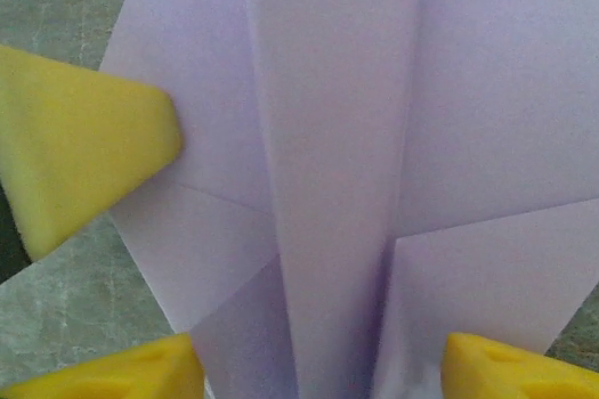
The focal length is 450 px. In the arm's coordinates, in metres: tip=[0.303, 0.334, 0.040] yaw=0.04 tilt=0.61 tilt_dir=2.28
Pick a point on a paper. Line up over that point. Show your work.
Paper: at (422, 155)
Where the gripper would land: (325, 354)
Offset right in the image: about 0.019 m
Offset up in the image: about 0.041 m
Image right, in the arm's axes = (cos(yaw), sin(yaw)) = (cos(0.04), sin(0.04)) = (0.999, 0.040)
Image up, in the arm's axes = (-sin(yaw), cos(yaw)) = (-0.040, 0.999)
Move = offset right * image right + offset up * image up = 0.019 * (0.999, 0.040) + 0.041 * (-0.040, 0.999) = (0.017, 0.042) m
Goal = tip + move = (0.303, 0.334) + (0.017, 0.042) = (0.320, 0.376) m
Distance to move = sqrt(0.017^2 + 0.042^2) = 0.045 m
Lined up before the move (within 0.02 m)? 0.045 >= 0.02, so no
